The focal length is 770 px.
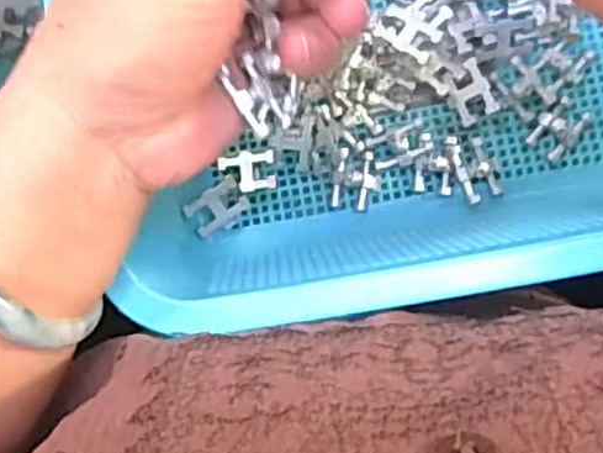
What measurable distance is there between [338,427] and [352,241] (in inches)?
6.23

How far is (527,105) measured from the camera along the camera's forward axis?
12.80 inches

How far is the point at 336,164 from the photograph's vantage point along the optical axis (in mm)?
321

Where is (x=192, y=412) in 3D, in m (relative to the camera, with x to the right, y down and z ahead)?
(-0.025, 0.041, 0.172)

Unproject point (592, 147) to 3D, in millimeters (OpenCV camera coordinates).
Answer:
(115, -32, 325)

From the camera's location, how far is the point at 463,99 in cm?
32.2

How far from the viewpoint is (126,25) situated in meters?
0.19

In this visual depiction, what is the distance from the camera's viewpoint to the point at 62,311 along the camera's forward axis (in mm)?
222

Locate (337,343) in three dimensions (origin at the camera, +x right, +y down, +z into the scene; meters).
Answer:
(0.008, 0.030, 0.201)

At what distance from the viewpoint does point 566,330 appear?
204mm

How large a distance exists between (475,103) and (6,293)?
20.2 centimetres

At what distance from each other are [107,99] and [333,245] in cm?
14.8

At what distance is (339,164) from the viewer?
321mm

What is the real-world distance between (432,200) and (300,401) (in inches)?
6.50

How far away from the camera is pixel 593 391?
0.18m

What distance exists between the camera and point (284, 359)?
0.632 feet

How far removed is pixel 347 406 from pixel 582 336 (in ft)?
0.20

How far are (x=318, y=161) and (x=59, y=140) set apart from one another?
0.468ft
